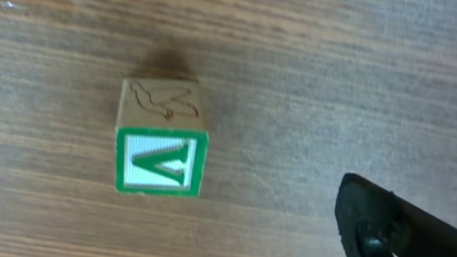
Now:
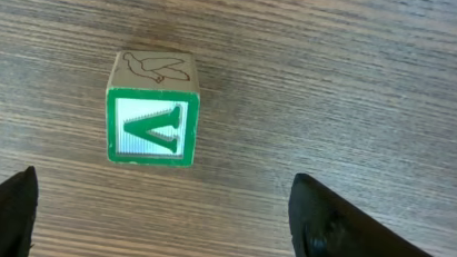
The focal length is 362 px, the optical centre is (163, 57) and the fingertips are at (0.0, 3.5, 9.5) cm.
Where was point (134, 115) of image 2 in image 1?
[143, 150]
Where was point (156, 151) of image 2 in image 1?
[163, 183]
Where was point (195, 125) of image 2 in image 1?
[203, 160]
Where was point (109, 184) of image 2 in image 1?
[112, 200]
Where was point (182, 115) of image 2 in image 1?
[191, 151]
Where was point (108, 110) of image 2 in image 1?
[117, 145]
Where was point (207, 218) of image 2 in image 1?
[206, 231]
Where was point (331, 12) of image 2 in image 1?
[338, 45]
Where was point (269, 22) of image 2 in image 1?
[277, 53]
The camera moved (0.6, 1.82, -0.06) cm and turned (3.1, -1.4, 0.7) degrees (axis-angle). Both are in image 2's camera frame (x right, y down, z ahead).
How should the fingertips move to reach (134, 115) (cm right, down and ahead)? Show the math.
Same point in image 1: (143, 150)
Lens distortion: small
With the camera's turn undone = (143, 150) rotated by (-3.1, 1.4, -0.7) degrees = (153, 171)
Disparity in y = 171 − 115 = 56 px
Pixels from centre = 171 − 57 = 114 px
Depth = (focal length × move down − pixels from centre × move ahead) ÷ disparity = (362 × 1.82 − 114 × (-0.06)) ÷ 56 = (658.84 − (-6.84)) ÷ 56 = 665.68 ÷ 56 = 11.9 cm
Right of the camera = (x − centre x) × depth ÷ focal length = (134 − 163) × 11.9 ÷ 362 = -1.0 cm
Down from the camera = (y − centre y) × depth ÷ focal length = (115 − 57) × 11.9 ÷ 362 = 1.9 cm
Offset = (right, down, depth) − fingertips = (-1.0, 1.9, 11.9) − (0.0, 3.5, 9.5) = (-1.0, -1.6, 2.4) cm
Between the fingers? no
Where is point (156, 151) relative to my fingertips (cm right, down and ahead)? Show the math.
Same point in image 1: (163, 183)
Lens distortion: small
With the camera's turn undone = (163, 183) rotated by (-3.1, 1.4, -0.7) degrees = (174, 205)
Disparity in y = 205 − 151 = 54 px
Pixels from centre = 205 − 57 = 148 px
Depth = (focal length × move down − pixels from centre × move ahead) ÷ disparity = (362 × 1.82 − 148 × (-0.06)) ÷ 54 = (658.84 − (-8.88)) ÷ 54 = 667.72 ÷ 54 = 12.4 cm
Right of the camera = (x − centre x) × depth ÷ focal length = (156 − 163) × 12.4 ÷ 362 = -0.2 cm
Down from the camera = (y − centre y) × depth ÷ focal length = (151 − 57) × 12.4 ÷ 362 = 3.2 cm
Offset = (right, down, depth) − fingertips = (-0.2, 3.2, 12.4) − (0.0, 3.5, 9.5) = (-0.2, -0.3, 2.9) cm
Between the fingers? no
